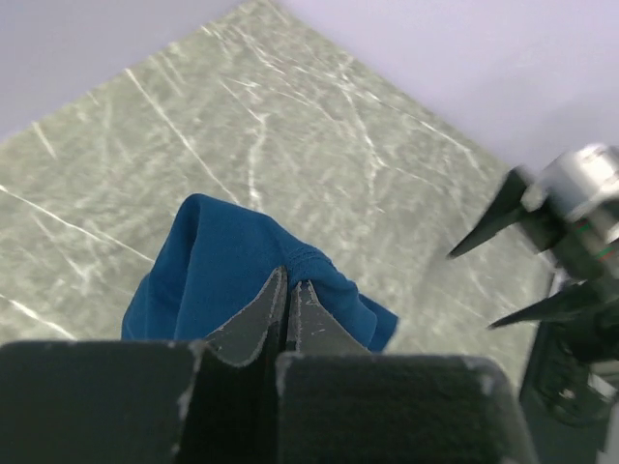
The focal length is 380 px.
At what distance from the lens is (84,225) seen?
434 millimetres

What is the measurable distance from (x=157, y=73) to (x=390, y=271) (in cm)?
44.7

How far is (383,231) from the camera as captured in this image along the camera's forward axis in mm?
544

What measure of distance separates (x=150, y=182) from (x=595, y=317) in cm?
59.4

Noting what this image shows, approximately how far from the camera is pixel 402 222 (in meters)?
0.560

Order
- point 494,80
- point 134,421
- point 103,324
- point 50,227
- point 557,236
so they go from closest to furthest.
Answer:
point 134,421, point 557,236, point 103,324, point 50,227, point 494,80

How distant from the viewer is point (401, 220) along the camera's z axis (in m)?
0.562

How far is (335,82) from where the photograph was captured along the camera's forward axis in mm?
659

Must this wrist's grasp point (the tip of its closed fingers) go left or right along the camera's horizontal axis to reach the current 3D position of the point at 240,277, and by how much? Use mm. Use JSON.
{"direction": "left", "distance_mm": 25}

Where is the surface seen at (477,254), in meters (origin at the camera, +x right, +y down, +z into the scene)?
(0.256, 0.031, 0.571)

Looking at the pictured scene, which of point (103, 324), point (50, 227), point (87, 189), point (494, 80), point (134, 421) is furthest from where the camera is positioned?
point (494, 80)

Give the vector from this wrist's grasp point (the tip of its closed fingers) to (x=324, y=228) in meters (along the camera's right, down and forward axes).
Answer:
(0.028, -0.026, 0.370)

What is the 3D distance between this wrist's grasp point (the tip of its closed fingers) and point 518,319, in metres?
0.287

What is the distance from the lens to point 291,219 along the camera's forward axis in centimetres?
51.1

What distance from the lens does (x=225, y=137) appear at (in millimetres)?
543

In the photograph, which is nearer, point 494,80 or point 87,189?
point 87,189

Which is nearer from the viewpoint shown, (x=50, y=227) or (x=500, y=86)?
(x=50, y=227)

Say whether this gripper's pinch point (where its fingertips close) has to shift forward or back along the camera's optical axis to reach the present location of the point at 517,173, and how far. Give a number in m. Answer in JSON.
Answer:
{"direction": "forward", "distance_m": 0.167}

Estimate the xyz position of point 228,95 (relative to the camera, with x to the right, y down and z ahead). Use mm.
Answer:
(-122, -214, 580)

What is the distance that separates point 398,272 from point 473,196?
8.49 inches

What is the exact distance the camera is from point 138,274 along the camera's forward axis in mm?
426

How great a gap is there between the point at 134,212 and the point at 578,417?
0.622 meters

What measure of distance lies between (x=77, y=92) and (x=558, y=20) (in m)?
0.670

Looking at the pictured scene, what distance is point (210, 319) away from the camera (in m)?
0.171

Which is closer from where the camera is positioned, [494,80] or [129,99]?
[129,99]

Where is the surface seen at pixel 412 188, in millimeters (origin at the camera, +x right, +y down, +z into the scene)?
(165, -73, 597)

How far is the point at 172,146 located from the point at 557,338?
0.596 meters
